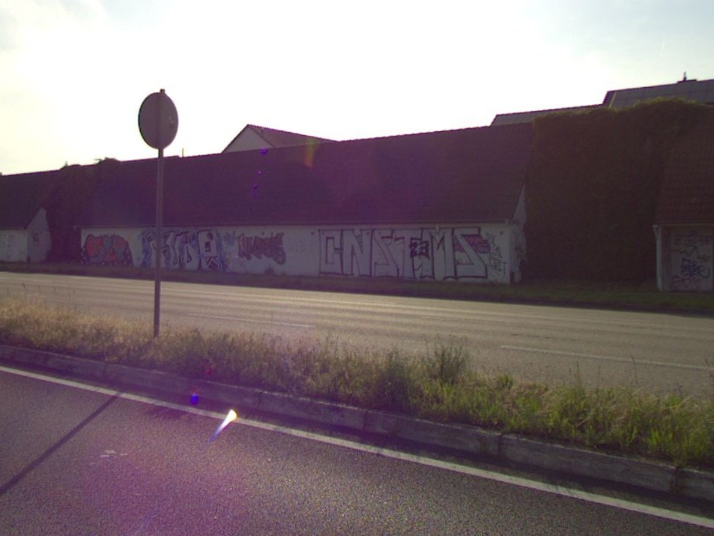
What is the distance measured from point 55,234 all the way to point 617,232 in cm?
3537

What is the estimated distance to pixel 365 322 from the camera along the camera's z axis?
543 inches

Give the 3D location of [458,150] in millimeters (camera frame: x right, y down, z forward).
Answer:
(4254, -4974, 33206)

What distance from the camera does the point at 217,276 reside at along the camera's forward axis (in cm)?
3273

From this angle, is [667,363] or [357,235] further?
[357,235]

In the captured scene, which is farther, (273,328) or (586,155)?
(586,155)

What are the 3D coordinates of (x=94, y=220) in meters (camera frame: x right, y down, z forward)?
(-15.91, -2.78, 43.63)

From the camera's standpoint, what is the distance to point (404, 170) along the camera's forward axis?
33841 mm

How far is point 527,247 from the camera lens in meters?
31.5

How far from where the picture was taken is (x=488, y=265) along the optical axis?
99.7 ft

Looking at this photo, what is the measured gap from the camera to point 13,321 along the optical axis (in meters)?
8.73

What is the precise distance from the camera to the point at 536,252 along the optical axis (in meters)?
31.4

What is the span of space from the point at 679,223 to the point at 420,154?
1129cm

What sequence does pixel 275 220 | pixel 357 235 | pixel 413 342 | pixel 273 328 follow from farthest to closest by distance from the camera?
pixel 275 220
pixel 357 235
pixel 273 328
pixel 413 342

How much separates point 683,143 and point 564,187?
450 cm

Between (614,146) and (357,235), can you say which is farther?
(357,235)

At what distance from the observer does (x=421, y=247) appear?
31.9m

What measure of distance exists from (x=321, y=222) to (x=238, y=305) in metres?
17.3

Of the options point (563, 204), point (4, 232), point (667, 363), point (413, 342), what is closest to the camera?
point (667, 363)

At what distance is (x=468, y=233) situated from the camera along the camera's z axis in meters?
30.8

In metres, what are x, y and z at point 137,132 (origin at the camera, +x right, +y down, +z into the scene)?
(-2.27, -1.36, 7.45)

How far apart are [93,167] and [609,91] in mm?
33474

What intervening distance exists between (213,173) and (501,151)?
16.3 m
